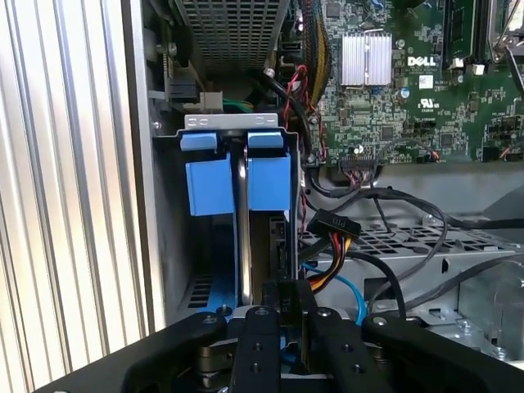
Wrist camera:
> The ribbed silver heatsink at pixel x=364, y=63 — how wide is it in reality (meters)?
Around 0.046 metres across.
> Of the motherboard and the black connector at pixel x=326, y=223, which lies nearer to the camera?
The black connector is closer to the camera.
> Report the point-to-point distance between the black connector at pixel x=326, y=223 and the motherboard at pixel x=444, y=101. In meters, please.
Roughly 0.219 metres.
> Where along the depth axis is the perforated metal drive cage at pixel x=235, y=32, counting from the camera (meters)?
The camera is 0.184 metres from the perforated metal drive cage at pixel x=235, y=32.
